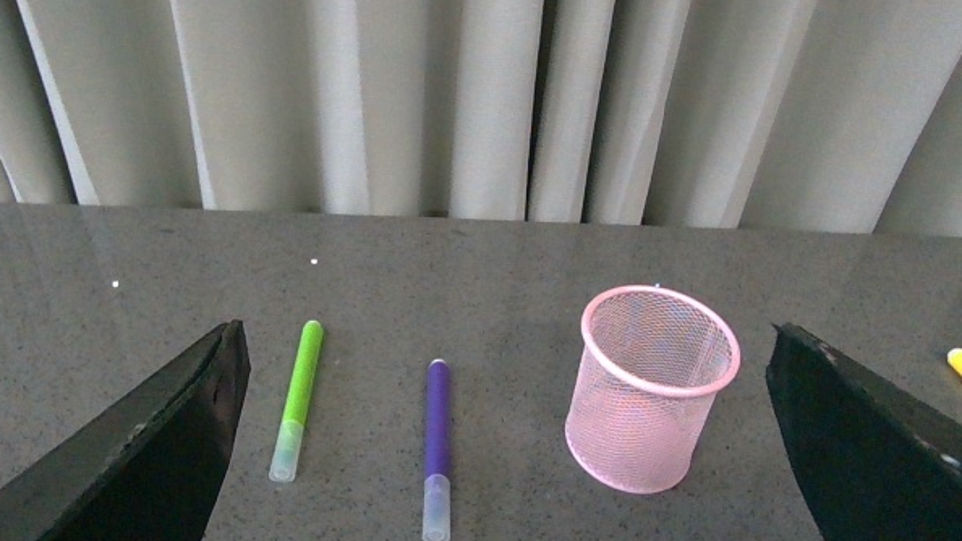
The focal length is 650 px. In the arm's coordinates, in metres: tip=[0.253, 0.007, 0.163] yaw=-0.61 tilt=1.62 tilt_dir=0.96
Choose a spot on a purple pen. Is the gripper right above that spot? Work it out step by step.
Purple pen: at (438, 378)
Going straight down, the gripper lands: below the picture
Error right in the picture ≈ -0.004 m
Error up in the picture ≈ 0.276 m
Picture right, in the arm's axes = (cos(yaw), sin(yaw)) = (cos(-0.61), sin(-0.61)) = (0.820, -0.573)
Picture up, in the arm's axes = (-sin(yaw), cos(yaw)) = (0.573, 0.820)
Move = error right * picture right + error up * picture up = -0.004 * (0.820, -0.573) + 0.276 * (0.573, 0.820) = (0.155, 0.229) m
New position = tip + move = (0.253, 0.007) + (0.155, 0.229) = (0.408, 0.236) m
Distance to move = sqrt(0.155^2 + 0.229^2) = 0.277 m
Lined up (within 0.02 m)? 0.277 >= 0.02, so no
